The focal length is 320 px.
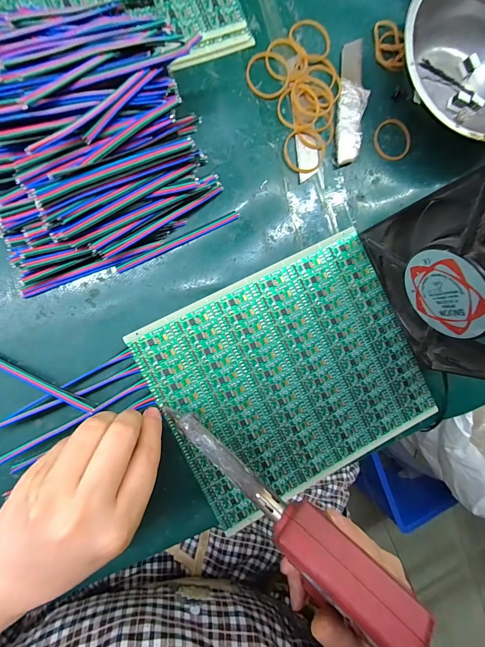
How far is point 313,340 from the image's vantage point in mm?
247

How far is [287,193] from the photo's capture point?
0.796 ft

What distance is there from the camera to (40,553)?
0.496ft

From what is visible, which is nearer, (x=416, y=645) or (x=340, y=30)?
(x=416, y=645)

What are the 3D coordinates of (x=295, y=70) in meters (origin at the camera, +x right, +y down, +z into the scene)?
(0.041, -0.195, 0.245)

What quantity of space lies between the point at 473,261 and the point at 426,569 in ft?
4.97

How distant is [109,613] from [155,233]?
9.66 inches

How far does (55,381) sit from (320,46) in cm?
32.1

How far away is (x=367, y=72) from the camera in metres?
0.26

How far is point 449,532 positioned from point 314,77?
1529mm

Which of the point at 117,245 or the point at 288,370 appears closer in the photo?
the point at 117,245

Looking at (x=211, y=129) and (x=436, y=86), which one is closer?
(x=211, y=129)

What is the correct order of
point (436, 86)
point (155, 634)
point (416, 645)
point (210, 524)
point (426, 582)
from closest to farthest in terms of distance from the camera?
point (416, 645) < point (155, 634) < point (210, 524) < point (436, 86) < point (426, 582)

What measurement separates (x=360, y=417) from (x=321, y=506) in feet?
0.51

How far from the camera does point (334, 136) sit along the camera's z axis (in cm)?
24.9

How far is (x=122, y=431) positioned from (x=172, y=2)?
0.29m

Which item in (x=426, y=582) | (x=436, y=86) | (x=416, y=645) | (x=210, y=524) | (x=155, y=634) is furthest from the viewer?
(x=426, y=582)

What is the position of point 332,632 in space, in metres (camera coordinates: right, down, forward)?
(0.048, 0.164, 0.168)

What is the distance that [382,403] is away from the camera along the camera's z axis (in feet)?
0.84

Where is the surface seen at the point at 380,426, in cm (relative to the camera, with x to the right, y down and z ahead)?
(11.1, 8.3, 25.5)

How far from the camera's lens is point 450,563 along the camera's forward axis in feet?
3.94

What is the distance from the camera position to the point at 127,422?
0.606 ft

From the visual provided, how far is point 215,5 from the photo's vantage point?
22.8cm
